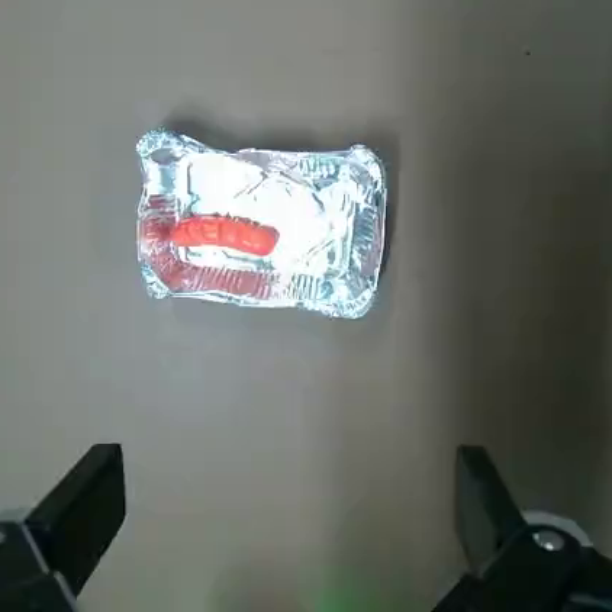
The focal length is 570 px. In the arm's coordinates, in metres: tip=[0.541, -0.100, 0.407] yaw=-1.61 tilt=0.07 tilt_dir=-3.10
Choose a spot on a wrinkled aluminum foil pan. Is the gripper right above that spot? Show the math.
Wrinkled aluminum foil pan: at (342, 242)
Going straight down, the gripper lands at: (318, 243)
Gap right in the picture ≈ 0.023 m
Gap up in the picture ≈ 0.001 m
Picture right, in the arm's axes = (cos(yaw), sin(yaw)) = (cos(-1.61), sin(-1.61)) = (-0.039, -0.999)
Picture up, in the arm's axes = (-sin(yaw), cos(yaw)) = (0.999, -0.039)
Move = gap right · picture right + gap up · picture up = 0.023 · (-0.039, -0.999) + 0.001 · (0.999, -0.039) = (0.000, -0.023) m
New position = tip + move = (0.541, -0.100) + (0.000, -0.023) = (0.541, -0.123) m
Length of the move = √(0.000² + (-0.023)²) = 0.023 m
Lined up (within 0.02 m)? 0.023 ≥ 0.02, so no
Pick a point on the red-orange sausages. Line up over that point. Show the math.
Red-orange sausages: at (225, 235)
Going straight down, the gripper lands at: (318, 243)
Gap right in the picture ≈ -0.090 m
Gap up in the picture ≈ 0.007 m
Picture right, in the arm's axes = (cos(yaw), sin(yaw)) = (cos(-1.61), sin(-1.61)) = (-0.039, -0.999)
Picture up, in the arm's axes = (-sin(yaw), cos(yaw)) = (0.999, -0.039)
Move = gap right · picture right + gap up · picture up = -0.090 · (-0.039, -0.999) + 0.007 · (0.999, -0.039) = (0.011, 0.090) m
New position = tip + move = (0.541, -0.100) + (0.011, 0.090) = (0.552, -0.010) m
Length of the move = √(0.011² + 0.090²) = 0.091 m
Already lined up (within 0.02 m)? 0.091 ≥ 0.02, so no
